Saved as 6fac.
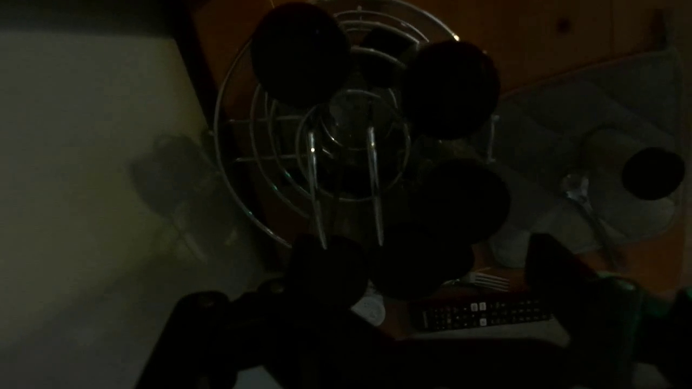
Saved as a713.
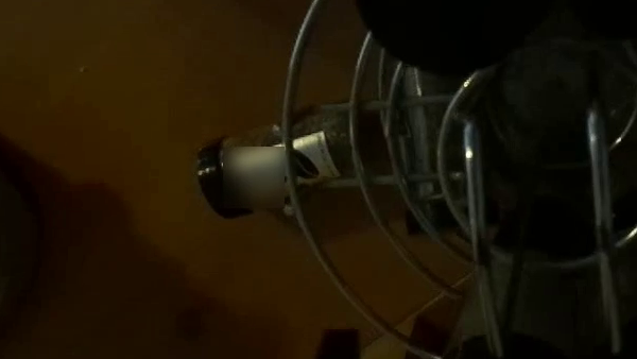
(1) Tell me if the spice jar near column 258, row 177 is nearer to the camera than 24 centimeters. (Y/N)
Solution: N
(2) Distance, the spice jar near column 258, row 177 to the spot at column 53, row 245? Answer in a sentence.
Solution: The vector from the spice jar near column 258, row 177 to the spot at column 53, row 245 has a length of 17.9 centimeters.
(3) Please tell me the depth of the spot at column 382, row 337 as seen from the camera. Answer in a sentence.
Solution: Measured from the camera, the spot at column 382, row 337 is 46.8 centimeters away.
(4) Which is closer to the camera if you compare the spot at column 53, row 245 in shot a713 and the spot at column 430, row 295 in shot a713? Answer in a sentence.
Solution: Depth-wise, of the spot at column 53, row 245 in shot a713 and the spot at column 430, row 295 in shot a713, the nearer is the spot at column 430, row 295 in shot a713.
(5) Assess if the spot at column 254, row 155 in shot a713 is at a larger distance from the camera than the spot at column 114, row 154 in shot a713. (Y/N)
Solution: N
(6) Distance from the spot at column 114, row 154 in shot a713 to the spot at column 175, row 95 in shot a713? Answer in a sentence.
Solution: The spot at column 175, row 95 in shot a713 and the spot at column 114, row 154 in shot a713 sit about 5.8 centimeters from each other.
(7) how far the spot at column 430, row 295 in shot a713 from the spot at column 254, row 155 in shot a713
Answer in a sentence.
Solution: The distance from the spot at column 430, row 295 in shot a713 to the spot at column 254, row 155 in shot a713 is 13.2 centimeters.
